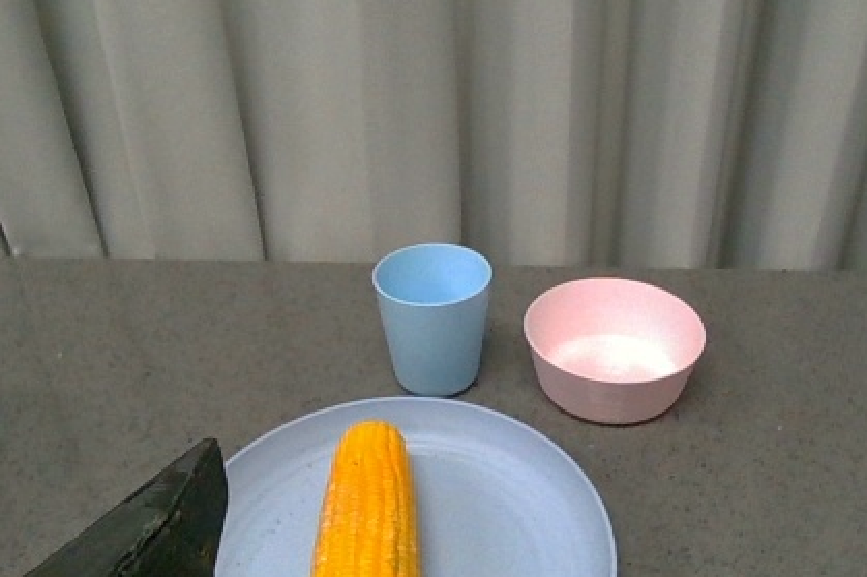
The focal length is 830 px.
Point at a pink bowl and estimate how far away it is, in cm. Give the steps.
Location: (615, 342)
Endpoints: (532, 350), (702, 350)
Apparent size = 702 - 532 = 170 px
Actual size ≈ 11.3 cm
Distance = focal length * actual size / apparent size = 830 * 11.3 / 170 = 55.2 cm
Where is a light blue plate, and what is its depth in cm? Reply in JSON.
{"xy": [518, 563], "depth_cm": 42.7}
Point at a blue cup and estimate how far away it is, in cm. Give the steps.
Location: (431, 286)
Endpoints: (381, 320), (485, 320)
Apparent size = 485 - 381 = 104 px
Actual size ≈ 6.6 cm
Distance = focal length * actual size / apparent size = 830 * 6.6 / 104 = 52.7 cm
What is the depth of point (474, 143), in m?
0.68
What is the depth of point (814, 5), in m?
0.61
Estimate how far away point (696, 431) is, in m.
0.52
